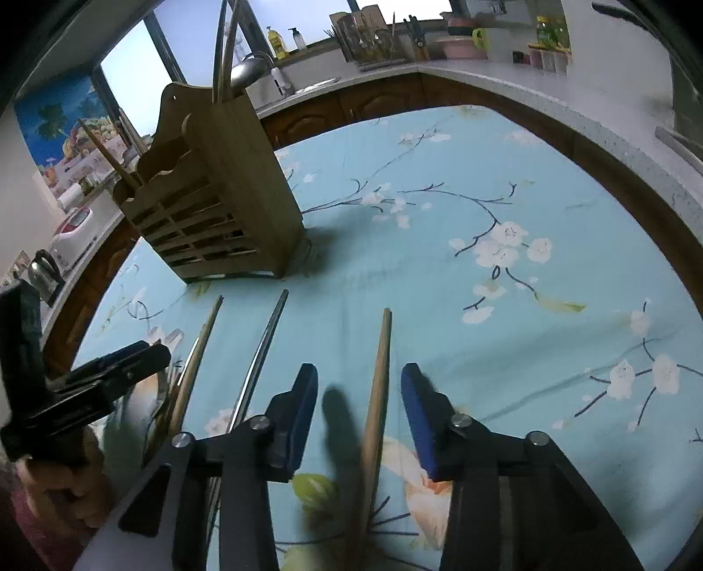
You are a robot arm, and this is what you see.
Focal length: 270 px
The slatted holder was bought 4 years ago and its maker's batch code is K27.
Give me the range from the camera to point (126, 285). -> 33.8 cm.
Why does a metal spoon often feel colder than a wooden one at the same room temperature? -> Metal conducts heat away from your hand faster than wood does.
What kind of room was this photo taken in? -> It was taken in a kitchen.
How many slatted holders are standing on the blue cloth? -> One
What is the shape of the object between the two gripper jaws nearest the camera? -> Long, thin and tapered
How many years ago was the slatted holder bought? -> 4 years
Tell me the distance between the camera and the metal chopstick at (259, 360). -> 15.8 cm.
